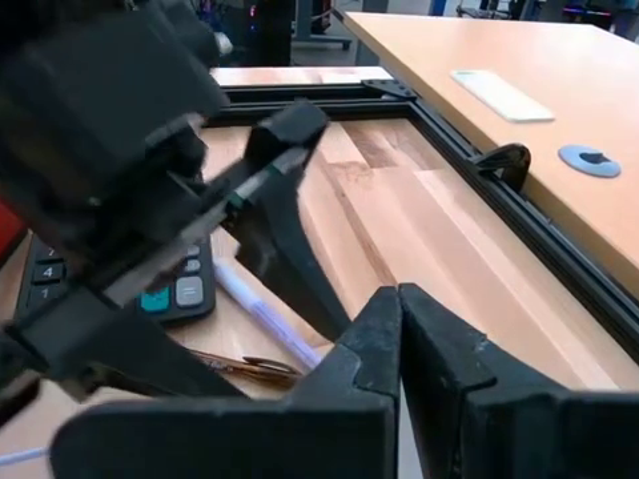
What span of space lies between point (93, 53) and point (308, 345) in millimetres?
213

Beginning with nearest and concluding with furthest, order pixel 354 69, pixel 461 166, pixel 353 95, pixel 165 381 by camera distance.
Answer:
pixel 165 381, pixel 461 166, pixel 353 95, pixel 354 69

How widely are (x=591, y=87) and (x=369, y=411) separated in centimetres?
88.2

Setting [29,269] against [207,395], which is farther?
[29,269]

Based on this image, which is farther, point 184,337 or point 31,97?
point 184,337

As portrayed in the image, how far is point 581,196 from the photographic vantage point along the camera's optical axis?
1.469ft

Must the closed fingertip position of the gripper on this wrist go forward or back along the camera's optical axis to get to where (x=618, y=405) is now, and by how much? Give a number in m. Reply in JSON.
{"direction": "back", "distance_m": 0.075}

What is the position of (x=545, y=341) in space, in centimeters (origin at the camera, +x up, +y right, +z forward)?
(-7.5, 16.6, 30.5)

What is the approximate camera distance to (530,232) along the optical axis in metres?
0.38

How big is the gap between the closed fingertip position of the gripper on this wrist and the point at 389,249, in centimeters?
26.6

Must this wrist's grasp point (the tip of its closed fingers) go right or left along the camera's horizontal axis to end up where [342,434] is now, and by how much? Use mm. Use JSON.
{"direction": "left", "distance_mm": 18}

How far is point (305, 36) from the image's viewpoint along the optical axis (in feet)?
11.07

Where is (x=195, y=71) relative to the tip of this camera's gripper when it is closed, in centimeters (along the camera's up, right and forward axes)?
(6.6, -5.5, 1.7)

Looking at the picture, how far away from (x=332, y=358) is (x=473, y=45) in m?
0.92

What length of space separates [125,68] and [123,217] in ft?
0.17

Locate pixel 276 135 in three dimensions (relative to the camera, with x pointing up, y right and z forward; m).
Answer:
(0.043, -0.017, 0.180)

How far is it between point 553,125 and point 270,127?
54.4 cm

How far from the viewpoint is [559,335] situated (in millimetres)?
309

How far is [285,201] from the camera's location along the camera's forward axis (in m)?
0.18

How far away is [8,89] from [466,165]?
424mm

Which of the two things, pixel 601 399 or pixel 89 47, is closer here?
pixel 601 399

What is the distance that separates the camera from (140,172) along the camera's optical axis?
152 mm

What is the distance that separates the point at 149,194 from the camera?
0.15 metres

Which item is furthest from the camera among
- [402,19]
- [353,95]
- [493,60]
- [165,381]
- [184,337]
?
[402,19]

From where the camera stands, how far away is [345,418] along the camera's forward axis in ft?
0.11

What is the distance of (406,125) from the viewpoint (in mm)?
553

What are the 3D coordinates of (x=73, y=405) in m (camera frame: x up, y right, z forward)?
(-0.093, -0.137, 0.254)
